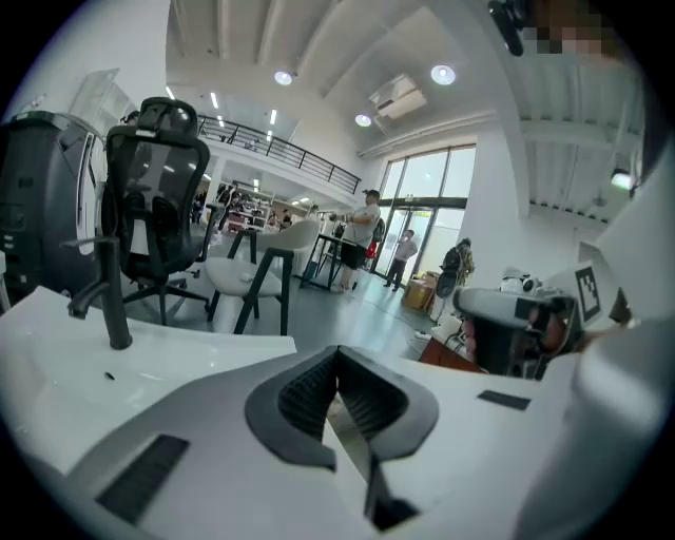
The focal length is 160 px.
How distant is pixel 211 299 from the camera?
3.449ft

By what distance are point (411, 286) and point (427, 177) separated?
11.402 feet

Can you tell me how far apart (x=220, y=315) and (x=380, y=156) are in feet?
22.430

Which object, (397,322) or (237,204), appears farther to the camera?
(237,204)

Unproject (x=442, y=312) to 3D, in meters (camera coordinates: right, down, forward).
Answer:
(1.709, 0.700, 2.224)

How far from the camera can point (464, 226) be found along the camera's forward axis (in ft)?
8.971

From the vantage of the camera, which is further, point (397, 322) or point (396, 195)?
point (396, 195)

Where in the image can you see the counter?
(63,349)

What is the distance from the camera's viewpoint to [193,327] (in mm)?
763

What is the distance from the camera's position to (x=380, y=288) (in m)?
3.570

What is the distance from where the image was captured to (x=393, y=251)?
4.767 m

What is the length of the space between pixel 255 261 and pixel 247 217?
5052 millimetres

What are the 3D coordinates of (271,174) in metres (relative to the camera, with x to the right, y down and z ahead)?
(-2.221, -3.280, 4.799)

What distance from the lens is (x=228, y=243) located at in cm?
311.9

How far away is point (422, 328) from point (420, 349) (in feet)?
2.112

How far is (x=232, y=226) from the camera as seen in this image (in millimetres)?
4650

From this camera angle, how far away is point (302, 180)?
5112mm

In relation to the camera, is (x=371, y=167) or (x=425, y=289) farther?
(x=371, y=167)
